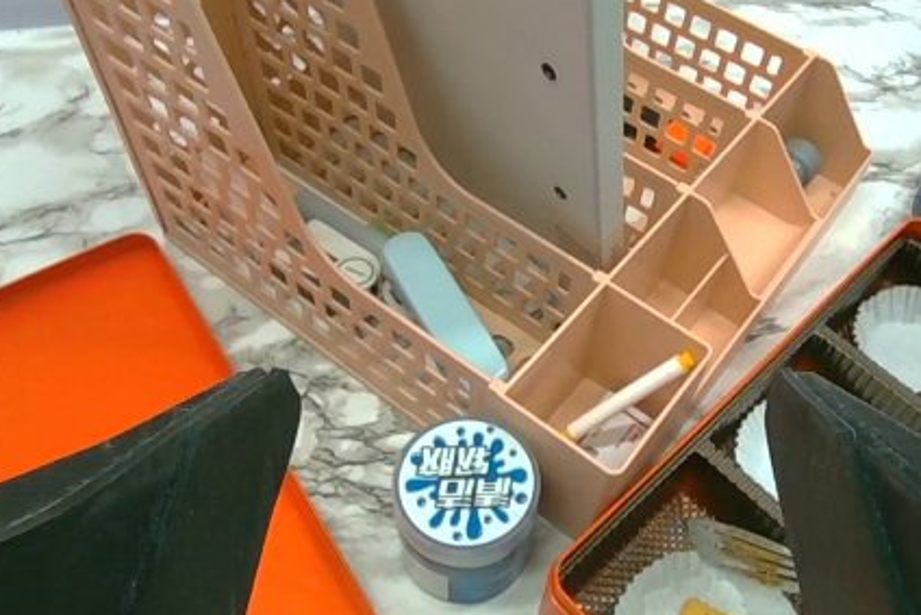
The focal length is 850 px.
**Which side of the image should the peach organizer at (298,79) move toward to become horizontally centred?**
right

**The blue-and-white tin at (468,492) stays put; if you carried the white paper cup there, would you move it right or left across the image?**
left

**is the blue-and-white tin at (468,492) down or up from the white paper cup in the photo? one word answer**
up

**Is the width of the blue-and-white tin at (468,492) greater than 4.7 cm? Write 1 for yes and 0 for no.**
1

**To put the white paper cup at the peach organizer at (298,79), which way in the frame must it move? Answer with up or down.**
up

